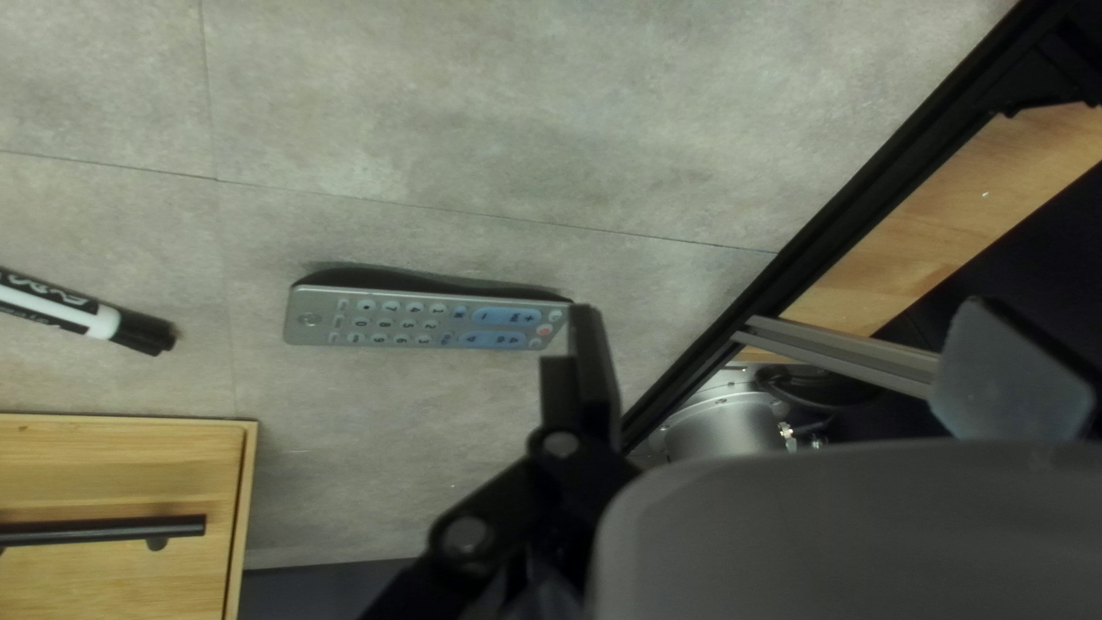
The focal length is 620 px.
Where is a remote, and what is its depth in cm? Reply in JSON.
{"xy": [357, 306], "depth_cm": 30.3}
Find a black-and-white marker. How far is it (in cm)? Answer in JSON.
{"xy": [40, 302], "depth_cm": 28.4}
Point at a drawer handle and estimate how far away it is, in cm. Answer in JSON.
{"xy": [155, 528], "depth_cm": 34.7}
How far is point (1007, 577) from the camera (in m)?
0.068
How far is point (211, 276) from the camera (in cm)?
30.8
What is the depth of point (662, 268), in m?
0.364
